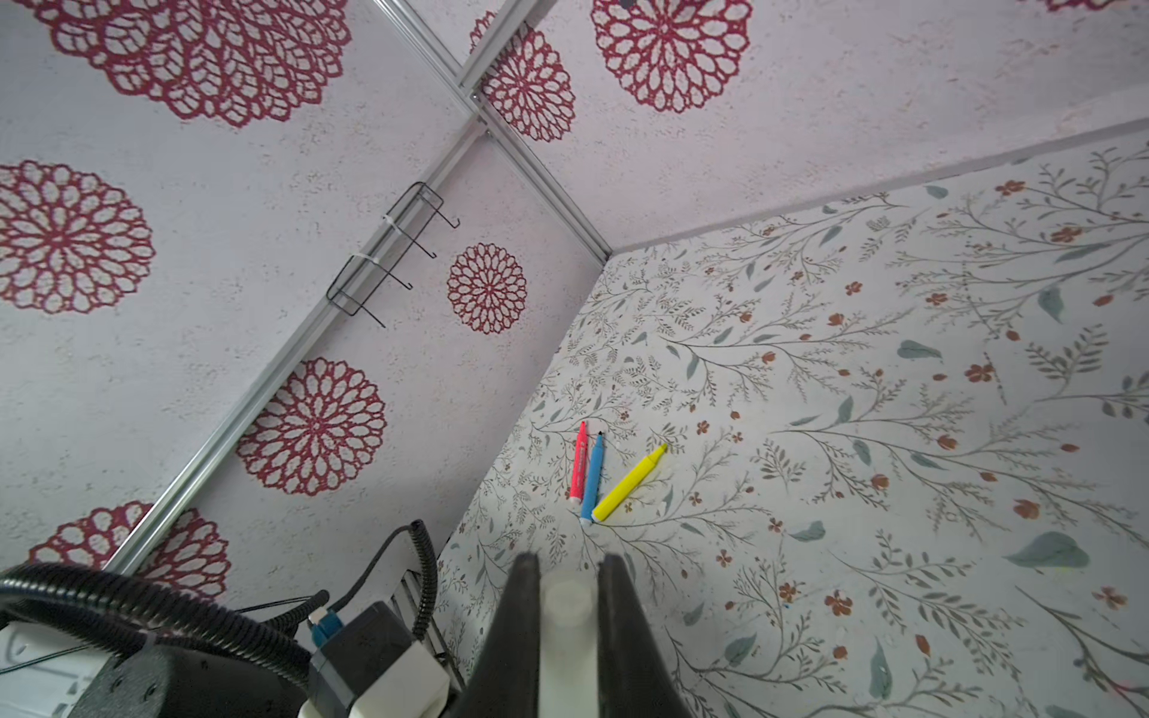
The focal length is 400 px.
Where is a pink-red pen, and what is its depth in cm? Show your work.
Position in the image: (580, 464)
Opposite edges: (575, 504), (585, 421)
Apparent size = √((585 − 575)² + (504 − 421)²) = 84 px
Actual size ≈ 11.7 cm
Depth = focal length × actual size / apparent size = 400 × 11.7 / 84 = 55.7 cm
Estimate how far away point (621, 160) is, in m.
0.711
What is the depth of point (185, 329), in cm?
55.9
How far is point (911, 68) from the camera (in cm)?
41.3
